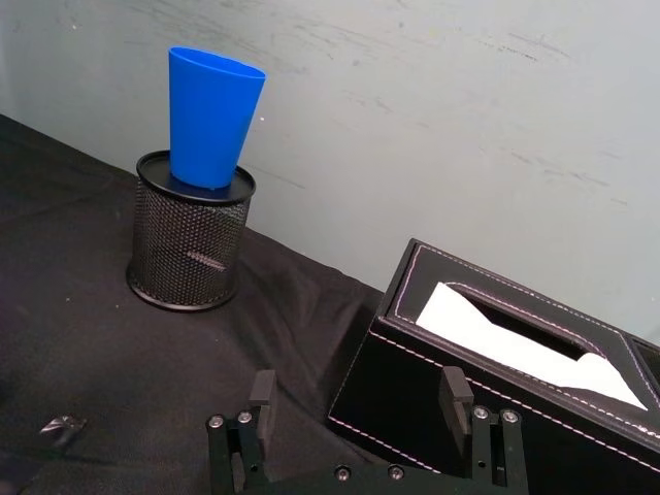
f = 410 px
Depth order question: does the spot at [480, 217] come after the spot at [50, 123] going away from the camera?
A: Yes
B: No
B
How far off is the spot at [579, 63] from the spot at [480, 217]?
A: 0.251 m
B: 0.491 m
A
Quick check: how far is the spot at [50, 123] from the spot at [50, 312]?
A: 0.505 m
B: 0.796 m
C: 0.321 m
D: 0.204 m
B
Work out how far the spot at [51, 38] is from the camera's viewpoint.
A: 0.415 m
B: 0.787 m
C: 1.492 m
B
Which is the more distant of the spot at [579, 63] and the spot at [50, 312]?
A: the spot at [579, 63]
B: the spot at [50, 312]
A
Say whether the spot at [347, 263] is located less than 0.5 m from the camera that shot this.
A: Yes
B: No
B
